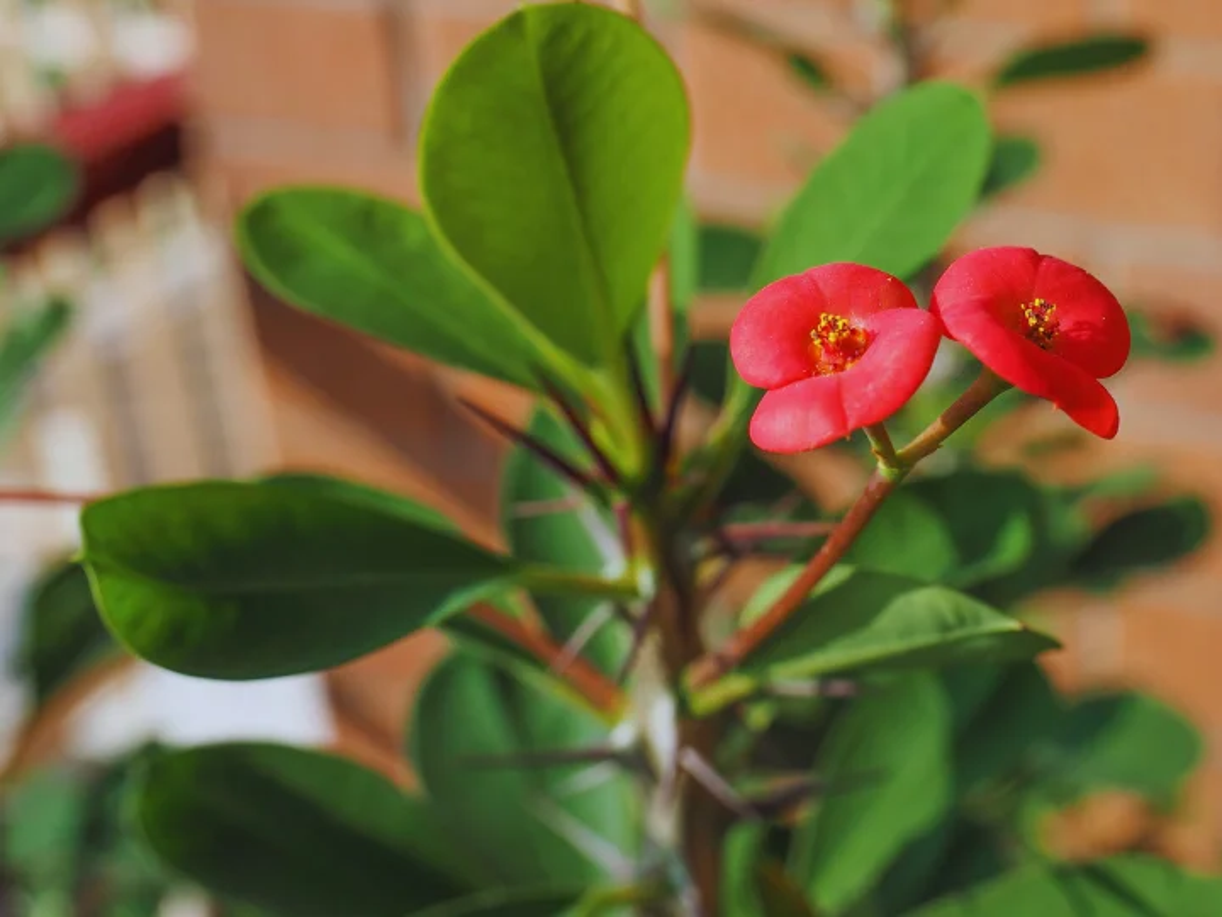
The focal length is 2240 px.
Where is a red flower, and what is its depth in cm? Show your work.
Pixel: (830, 354)
Edges: (749, 423), (919, 308)
Span in the image = sqrt((919 - 749)^2 + (423 - 308)^2) = 205 px
Physical span: about 2.4 cm
Depth = focal length * physical span / span in the image = 2240 * 2.4 / 205 = 26.2 cm
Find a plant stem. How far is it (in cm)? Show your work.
Pixel: (846, 530)
Edges: (700, 686), (992, 374)
Span in the image = sqrt((992 - 700)^2 + (686 - 374)^2) = 427 px
Physical span: about 5.4 cm
Depth = focal length * physical span / span in the image = 2240 * 5.4 / 427 = 28.3 cm
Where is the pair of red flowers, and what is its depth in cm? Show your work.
Pixel: (895, 343)
Edges: (732, 360), (1126, 323)
Span in the image = sqrt((1126 - 732)^2 + (360 - 323)^2) = 396 px
Physical span: about 4.6 cm
Depth = focal length * physical span / span in the image = 2240 * 4.6 / 396 = 26.0 cm
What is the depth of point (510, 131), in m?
0.303
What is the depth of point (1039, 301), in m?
0.266
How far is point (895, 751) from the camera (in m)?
0.454
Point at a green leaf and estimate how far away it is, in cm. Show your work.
Pixel: (272, 578)
Edges: (85, 568), (510, 581)
Span in the image = sqrt((510 - 85)^2 + (581 - 568)^2) = 425 px
Physical span: about 5.9 cm
Depth = focal length * physical span / span in the image = 2240 * 5.9 / 425 = 31.1 cm
